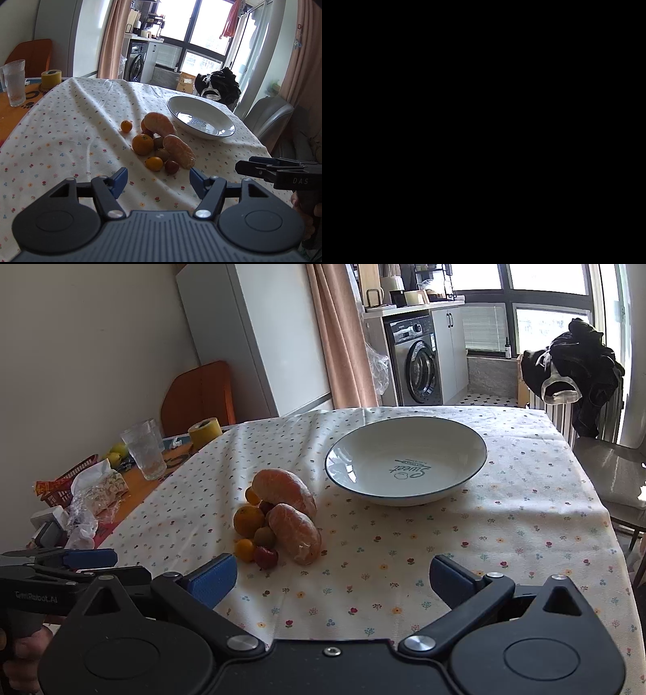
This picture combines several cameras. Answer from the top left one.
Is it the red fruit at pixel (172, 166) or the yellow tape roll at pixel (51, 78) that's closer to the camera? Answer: the red fruit
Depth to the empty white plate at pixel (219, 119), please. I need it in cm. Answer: 43.9 centimetres
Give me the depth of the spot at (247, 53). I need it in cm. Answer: 140.3 centimetres
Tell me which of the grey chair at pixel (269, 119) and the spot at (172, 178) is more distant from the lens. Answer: the grey chair at pixel (269, 119)
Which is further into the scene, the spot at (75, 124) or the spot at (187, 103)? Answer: the spot at (187, 103)
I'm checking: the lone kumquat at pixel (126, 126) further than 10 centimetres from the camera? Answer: yes
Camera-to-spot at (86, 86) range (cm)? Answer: 45.3 centimetres
